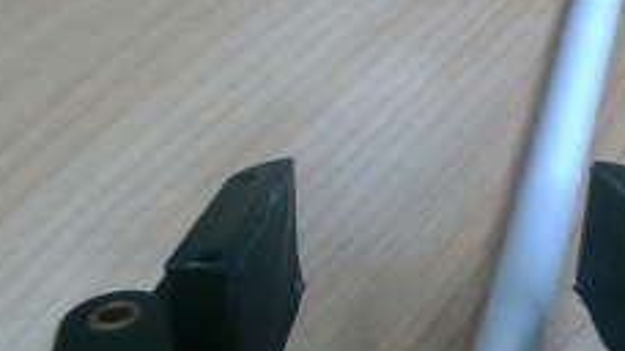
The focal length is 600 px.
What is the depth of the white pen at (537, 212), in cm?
12.4
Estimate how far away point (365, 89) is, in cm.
15.2
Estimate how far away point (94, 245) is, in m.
0.13
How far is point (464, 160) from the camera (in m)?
0.14
